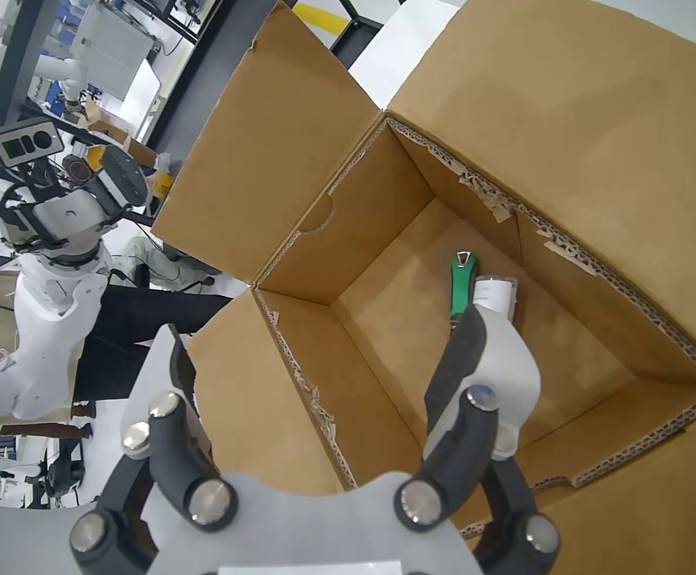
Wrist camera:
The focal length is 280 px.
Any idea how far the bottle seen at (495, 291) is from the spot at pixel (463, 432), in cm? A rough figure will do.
26 cm.

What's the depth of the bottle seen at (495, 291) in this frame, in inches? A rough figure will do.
12 in.

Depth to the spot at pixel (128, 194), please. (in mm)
273 mm.

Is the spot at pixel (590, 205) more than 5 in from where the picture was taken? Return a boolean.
True

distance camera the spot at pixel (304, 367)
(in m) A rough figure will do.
0.29 m.

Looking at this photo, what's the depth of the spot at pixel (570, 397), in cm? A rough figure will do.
27 cm.

